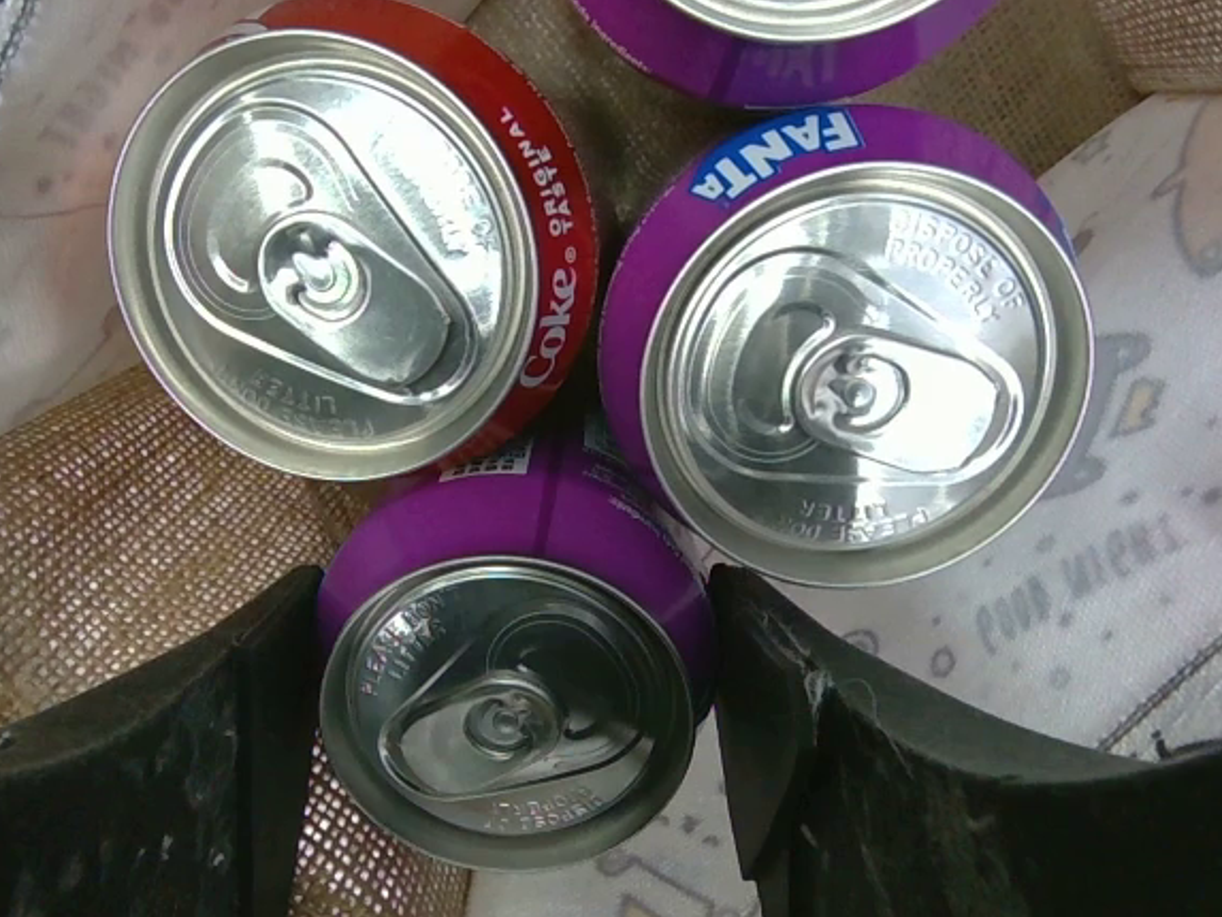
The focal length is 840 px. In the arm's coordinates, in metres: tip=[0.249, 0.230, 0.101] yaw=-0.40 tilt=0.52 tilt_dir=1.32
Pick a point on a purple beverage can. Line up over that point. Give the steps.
Purple beverage can: at (517, 621)
Going straight down, the gripper lands at: (522, 580)
Gap right in the picture ≈ 0.004 m
Gap up in the picture ≈ 0.017 m, ignoring height (the point only appears below the landing spot because of the viewpoint)
Picture right, in the arm's axes = (cos(yaw), sin(yaw)) = (cos(-0.40), sin(-0.40)) = (0.921, -0.389)
Picture up, in the arm's axes = (-sin(yaw), cos(yaw)) = (0.389, 0.921)
Move = gap right * picture right + gap up * picture up = 0.004 * (0.921, -0.389) + 0.017 * (0.389, 0.921) = (0.010, 0.014) m
Target = tip + move = (0.249, 0.230) + (0.010, 0.014) = (0.259, 0.244) m
Distance to move = sqrt(0.010^2 + 0.014^2) = 0.017 m
Already lined up (within 0.02 m)? 0.017 < 0.02, so yes
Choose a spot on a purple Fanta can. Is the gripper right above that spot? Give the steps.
Purple Fanta can: at (847, 329)
Going straight down, the gripper lands at: (522, 580)
Gap right in the picture ≈ 0.043 m
Gap up in the picture ≈ 0.051 m
Picture right, in the arm's axes = (cos(yaw), sin(yaw)) = (cos(-0.40), sin(-0.40)) = (0.921, -0.389)
Picture up, in the arm's axes = (-sin(yaw), cos(yaw)) = (0.389, 0.921)
Move = gap right * picture right + gap up * picture up = 0.043 * (0.921, -0.389) + 0.051 * (0.389, 0.921) = (0.059, 0.030) m
Target = tip + move = (0.249, 0.230) + (0.059, 0.030) = (0.308, 0.260) m
Distance to move = sqrt(0.059^2 + 0.030^2) = 0.066 m
Lined up (within 0.02 m)? 0.066 >= 0.02, so no
